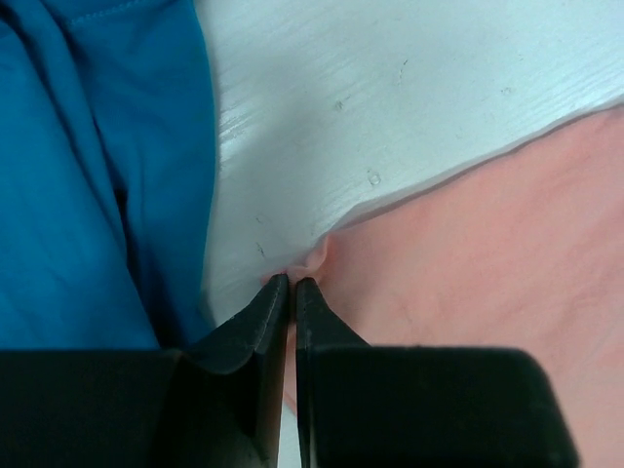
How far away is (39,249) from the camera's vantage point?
4.29 inches

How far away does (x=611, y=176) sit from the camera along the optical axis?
145 millimetres

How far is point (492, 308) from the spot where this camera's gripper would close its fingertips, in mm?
86

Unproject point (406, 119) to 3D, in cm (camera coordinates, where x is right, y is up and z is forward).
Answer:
(3.5, 4.3, 13.4)

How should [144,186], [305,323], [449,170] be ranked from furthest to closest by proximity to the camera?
[449,170], [144,186], [305,323]

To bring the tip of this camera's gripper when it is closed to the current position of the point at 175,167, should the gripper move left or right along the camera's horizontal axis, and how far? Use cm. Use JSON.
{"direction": "left", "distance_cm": 3.7}

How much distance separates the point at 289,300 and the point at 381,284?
0.04 meters

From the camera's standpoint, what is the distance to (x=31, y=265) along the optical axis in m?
0.11

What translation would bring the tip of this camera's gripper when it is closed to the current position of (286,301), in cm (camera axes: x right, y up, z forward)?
(-0.2, -0.4, -1.9)

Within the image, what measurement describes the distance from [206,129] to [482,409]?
4.51 inches

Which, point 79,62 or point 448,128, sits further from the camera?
point 448,128

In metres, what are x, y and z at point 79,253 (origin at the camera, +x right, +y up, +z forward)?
(-0.066, -0.004, 0.110)

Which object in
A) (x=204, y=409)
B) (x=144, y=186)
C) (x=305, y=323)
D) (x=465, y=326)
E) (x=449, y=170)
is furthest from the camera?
(x=465, y=326)

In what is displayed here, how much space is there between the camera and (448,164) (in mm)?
140

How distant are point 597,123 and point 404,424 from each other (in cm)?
15.7

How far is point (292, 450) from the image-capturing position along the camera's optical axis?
0.18m

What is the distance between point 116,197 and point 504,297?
0.15 meters

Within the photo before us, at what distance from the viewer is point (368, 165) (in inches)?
5.44

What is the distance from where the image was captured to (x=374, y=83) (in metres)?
0.13

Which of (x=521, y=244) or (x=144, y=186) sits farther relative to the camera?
(x=521, y=244)

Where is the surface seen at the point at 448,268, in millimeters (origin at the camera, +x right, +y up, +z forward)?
(56, -11, 153)

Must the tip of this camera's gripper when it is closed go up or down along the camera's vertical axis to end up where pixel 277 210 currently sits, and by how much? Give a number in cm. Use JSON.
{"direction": "up", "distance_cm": 2.8}

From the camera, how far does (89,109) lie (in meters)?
0.11

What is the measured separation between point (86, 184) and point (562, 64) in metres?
0.16

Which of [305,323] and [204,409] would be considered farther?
[305,323]

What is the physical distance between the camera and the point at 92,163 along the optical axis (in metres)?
0.11

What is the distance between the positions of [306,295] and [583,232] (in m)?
0.12
